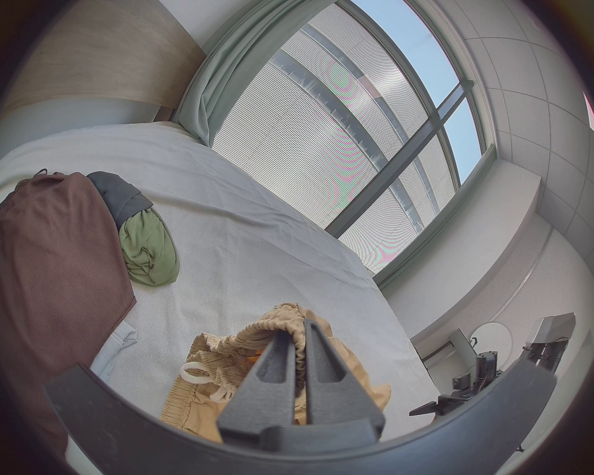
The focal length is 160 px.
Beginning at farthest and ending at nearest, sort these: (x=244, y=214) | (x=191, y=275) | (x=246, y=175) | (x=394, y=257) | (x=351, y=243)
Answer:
(x=394, y=257)
(x=351, y=243)
(x=246, y=175)
(x=244, y=214)
(x=191, y=275)

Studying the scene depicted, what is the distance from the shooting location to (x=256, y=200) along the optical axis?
77.0cm

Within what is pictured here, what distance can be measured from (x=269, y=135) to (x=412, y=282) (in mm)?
2148

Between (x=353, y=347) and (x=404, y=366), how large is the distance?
15.55 inches

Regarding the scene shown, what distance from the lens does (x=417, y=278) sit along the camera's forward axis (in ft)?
5.366

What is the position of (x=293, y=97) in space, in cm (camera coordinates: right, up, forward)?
(-2.5, 96.1, 88.4)

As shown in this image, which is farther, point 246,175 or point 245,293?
point 246,175

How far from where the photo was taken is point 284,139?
1047 millimetres

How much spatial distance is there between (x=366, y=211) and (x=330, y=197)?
0.371m

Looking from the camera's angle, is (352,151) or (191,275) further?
(352,151)

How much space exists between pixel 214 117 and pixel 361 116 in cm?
109.0

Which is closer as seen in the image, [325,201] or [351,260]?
[351,260]

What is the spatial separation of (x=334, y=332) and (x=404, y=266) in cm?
183.0

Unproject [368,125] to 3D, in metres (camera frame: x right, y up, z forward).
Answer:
(0.593, 0.935, 1.096)

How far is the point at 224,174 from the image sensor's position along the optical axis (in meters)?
0.724

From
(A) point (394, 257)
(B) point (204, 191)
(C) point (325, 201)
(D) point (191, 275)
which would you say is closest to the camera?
(D) point (191, 275)

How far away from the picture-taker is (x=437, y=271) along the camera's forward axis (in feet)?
4.889

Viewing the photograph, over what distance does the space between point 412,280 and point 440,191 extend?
116.0cm

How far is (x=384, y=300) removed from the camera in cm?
109.0

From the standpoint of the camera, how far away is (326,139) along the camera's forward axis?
3.635ft

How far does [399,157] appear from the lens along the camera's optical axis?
125.0 cm

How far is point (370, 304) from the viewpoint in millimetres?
804

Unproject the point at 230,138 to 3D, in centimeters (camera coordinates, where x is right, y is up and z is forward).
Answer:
(-46.0, 68.6, 94.9)
